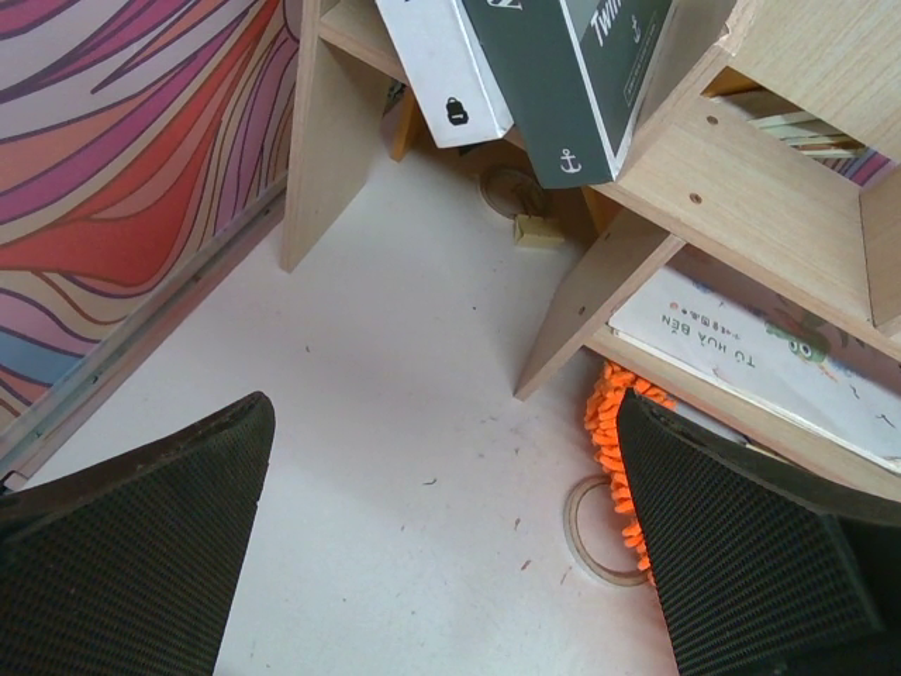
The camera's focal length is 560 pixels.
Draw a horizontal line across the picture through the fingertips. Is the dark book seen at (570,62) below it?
no
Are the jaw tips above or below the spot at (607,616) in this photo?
above
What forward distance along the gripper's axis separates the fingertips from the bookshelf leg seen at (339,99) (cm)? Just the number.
30.6
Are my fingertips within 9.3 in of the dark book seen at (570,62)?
yes
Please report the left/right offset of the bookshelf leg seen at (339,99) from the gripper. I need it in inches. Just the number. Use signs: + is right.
-3.1
